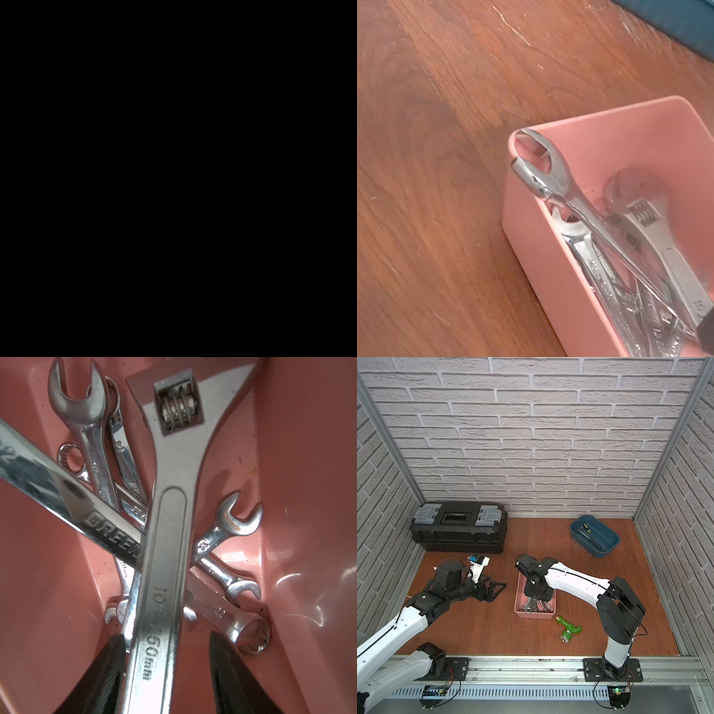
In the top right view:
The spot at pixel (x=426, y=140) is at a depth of 33.0 centimeters.
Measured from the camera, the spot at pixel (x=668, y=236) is 29.8 centimeters away.
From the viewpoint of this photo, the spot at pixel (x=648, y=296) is 28.6 centimeters away.
